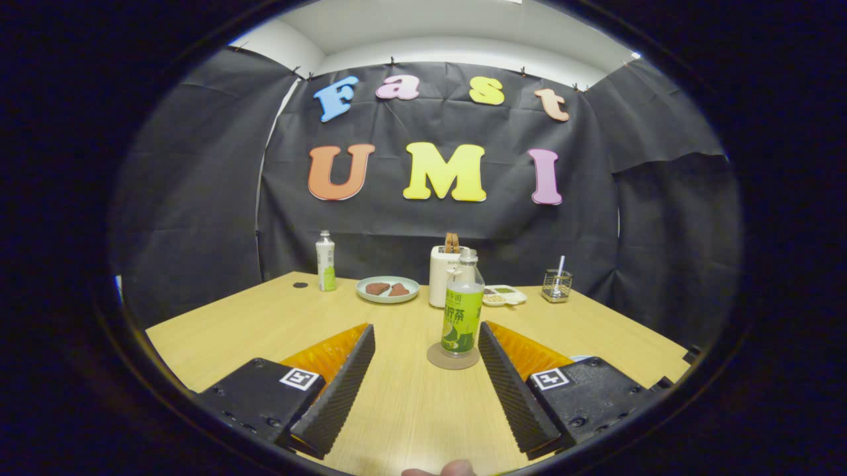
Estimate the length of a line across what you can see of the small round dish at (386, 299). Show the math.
Actual size ≈ 19.4 cm
Edges: (356, 289), (419, 289)
Apparent size = 419 - 356 = 63 px
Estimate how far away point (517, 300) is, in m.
0.556
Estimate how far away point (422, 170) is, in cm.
80.9
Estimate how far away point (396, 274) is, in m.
0.813
